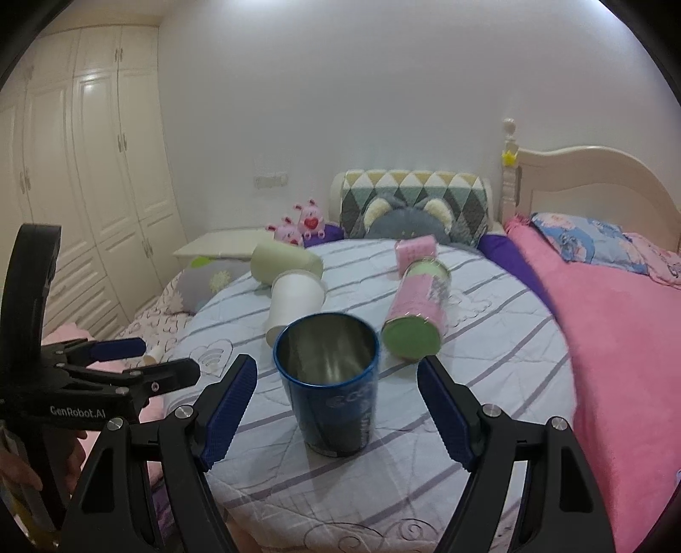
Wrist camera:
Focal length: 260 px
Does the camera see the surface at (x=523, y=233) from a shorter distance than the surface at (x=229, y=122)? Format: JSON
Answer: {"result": true}
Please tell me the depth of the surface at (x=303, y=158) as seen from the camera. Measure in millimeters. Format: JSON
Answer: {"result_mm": 1291}
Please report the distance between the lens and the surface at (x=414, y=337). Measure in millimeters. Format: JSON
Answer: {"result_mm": 256}
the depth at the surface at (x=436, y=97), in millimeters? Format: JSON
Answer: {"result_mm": 903}
